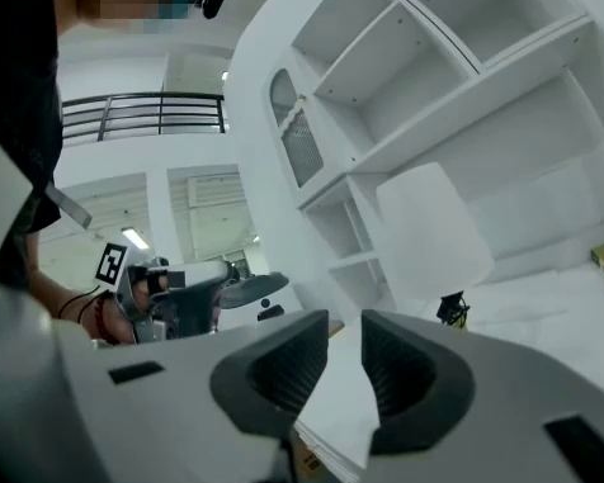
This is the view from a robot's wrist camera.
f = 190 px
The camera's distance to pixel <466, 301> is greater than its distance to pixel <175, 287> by 0.21m.
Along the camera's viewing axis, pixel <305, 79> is 0.53m out.
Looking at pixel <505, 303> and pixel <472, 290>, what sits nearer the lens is pixel <505, 303>.
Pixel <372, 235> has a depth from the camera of 0.50m.
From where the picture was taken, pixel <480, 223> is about 0.42m away.
